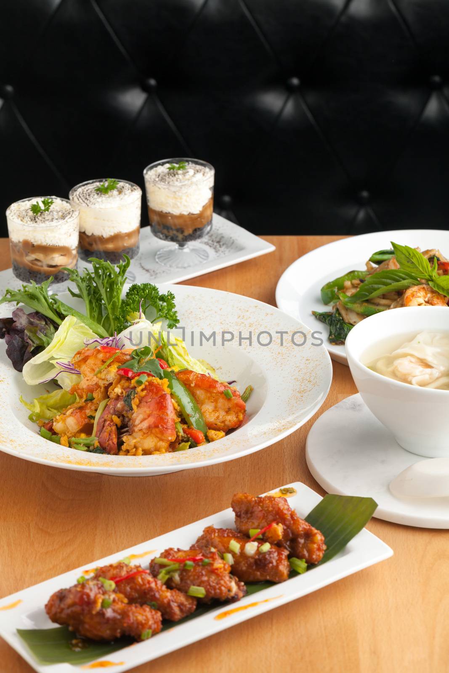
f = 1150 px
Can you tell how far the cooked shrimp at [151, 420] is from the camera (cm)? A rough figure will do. 90
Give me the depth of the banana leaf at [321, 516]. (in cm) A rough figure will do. 82
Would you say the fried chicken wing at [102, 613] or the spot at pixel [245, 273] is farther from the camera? spot at pixel [245, 273]
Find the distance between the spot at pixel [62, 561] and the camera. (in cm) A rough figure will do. 83
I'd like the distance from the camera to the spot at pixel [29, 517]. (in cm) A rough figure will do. 87
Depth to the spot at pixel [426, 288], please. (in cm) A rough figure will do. 111
